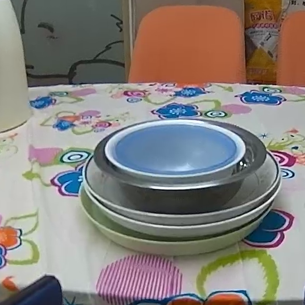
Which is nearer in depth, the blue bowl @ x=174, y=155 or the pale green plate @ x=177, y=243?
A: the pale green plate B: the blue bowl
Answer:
A
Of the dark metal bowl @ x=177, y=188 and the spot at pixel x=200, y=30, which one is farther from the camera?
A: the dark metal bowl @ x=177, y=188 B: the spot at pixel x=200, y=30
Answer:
B
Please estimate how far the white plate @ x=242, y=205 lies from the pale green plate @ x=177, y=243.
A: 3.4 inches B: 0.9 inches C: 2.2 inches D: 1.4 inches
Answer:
C
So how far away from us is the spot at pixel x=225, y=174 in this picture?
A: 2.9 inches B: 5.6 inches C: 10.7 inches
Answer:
C
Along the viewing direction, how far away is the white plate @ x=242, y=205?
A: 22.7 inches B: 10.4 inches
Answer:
B
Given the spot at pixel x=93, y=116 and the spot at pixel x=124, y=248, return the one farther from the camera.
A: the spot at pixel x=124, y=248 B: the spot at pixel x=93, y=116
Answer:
B
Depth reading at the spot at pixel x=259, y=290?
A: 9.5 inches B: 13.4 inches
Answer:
A
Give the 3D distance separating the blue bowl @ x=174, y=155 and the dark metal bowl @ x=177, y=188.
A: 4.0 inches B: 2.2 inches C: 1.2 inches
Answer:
A
